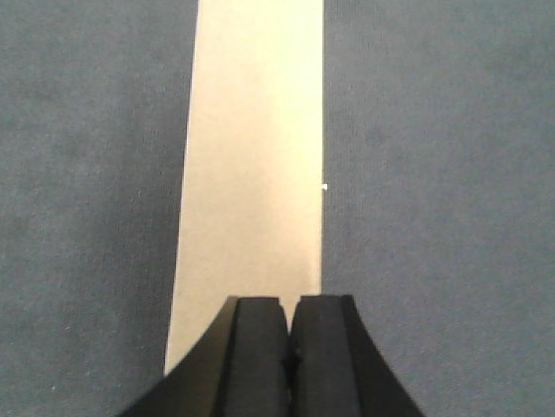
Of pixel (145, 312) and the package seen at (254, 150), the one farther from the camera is pixel (145, 312).
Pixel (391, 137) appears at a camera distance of 367 mm.
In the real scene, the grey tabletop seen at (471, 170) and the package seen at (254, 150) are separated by 235 mm, point to point.
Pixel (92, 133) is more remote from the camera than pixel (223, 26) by 158 mm.
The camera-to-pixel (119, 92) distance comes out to 363 mm.
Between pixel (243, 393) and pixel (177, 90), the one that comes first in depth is pixel (243, 393).
